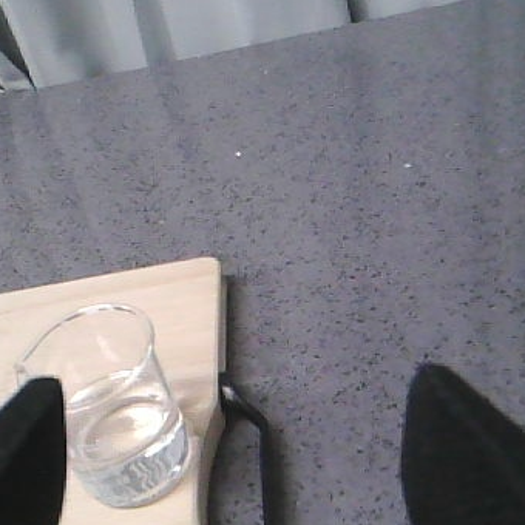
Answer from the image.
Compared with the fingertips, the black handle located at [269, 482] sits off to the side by 1.2 centimeters right.
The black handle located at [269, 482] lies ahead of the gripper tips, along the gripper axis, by 13.3 centimeters.
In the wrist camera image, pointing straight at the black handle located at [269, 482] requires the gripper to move down.
